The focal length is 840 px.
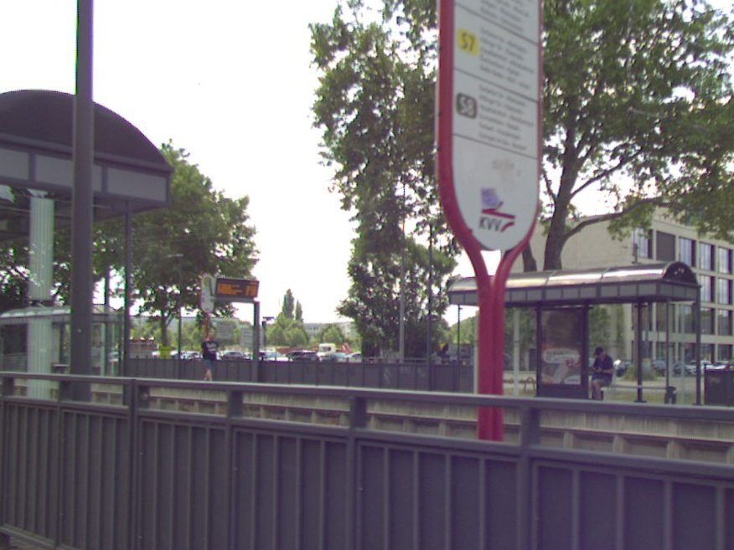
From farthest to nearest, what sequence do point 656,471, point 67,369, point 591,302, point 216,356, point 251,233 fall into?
point 251,233 > point 216,356 > point 591,302 > point 656,471 > point 67,369

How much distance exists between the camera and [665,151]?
1065 inches

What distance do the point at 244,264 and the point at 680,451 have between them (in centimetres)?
3775

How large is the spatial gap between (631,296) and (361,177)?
13355mm

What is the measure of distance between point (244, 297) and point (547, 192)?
1600 cm

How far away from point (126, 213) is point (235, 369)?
22848mm

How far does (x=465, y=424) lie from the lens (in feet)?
52.6

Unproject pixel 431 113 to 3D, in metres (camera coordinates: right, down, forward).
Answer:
(0.20, -0.47, 2.56)

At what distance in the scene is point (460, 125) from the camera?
257 cm

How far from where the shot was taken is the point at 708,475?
37.3ft

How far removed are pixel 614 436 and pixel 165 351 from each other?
132ft

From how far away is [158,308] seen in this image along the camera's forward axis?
49034mm

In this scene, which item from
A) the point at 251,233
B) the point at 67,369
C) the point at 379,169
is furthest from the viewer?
the point at 251,233

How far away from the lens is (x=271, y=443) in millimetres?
9154

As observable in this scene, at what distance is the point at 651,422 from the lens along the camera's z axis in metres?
13.2

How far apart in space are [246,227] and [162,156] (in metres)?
46.3

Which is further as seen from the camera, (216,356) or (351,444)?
(216,356)

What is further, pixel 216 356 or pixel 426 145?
pixel 216 356

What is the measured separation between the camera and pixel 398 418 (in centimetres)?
1734

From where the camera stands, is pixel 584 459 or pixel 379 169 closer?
pixel 584 459

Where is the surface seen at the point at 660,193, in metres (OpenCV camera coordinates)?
(12.31, -3.34, 34.31)

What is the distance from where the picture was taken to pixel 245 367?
1140 inches

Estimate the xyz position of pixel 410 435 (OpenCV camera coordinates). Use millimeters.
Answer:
(918, 3208, 17019)
